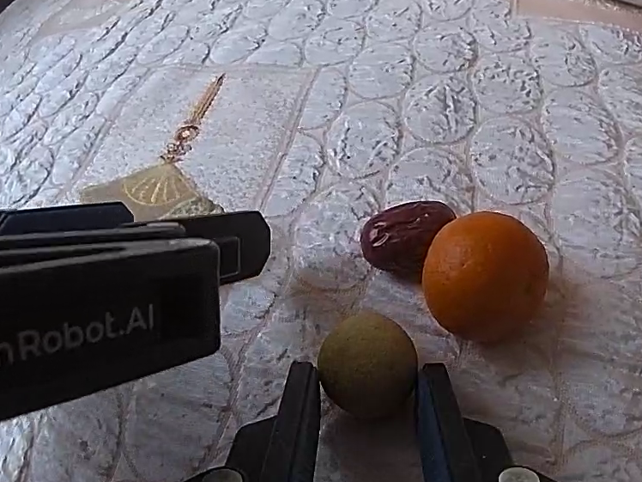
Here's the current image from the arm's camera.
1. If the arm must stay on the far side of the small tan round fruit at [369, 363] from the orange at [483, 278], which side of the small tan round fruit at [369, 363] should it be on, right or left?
Left
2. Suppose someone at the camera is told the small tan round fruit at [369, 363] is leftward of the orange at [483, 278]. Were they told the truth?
Yes
